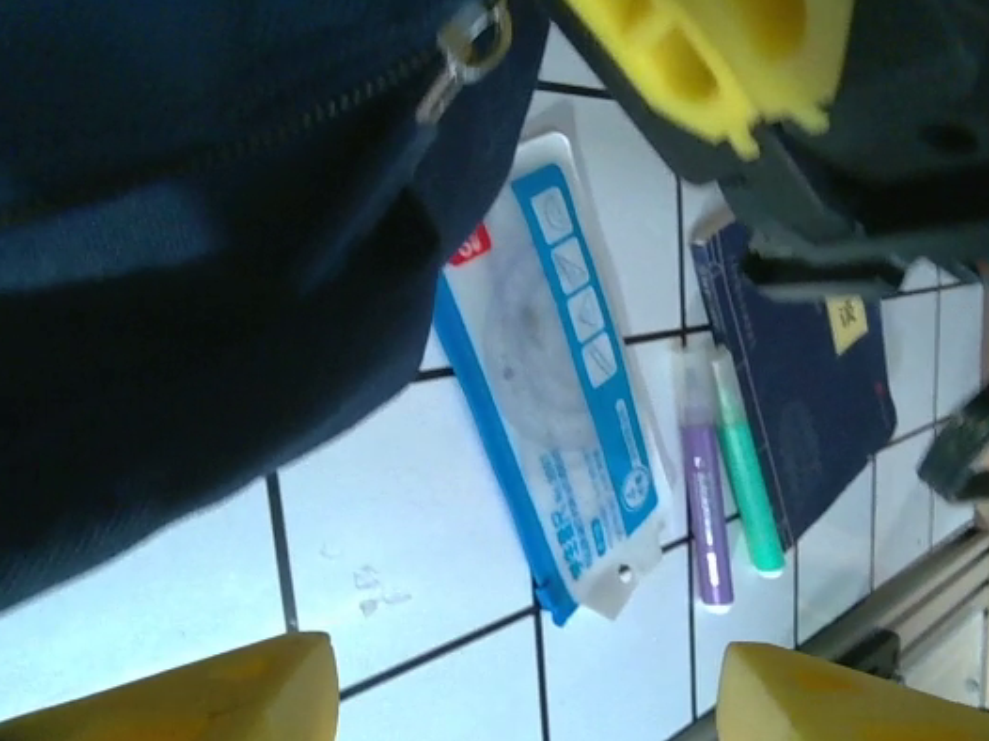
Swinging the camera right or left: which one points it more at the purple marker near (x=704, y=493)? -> right
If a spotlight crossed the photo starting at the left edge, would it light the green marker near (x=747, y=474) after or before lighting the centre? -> after
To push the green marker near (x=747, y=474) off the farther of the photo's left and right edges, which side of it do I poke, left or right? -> right
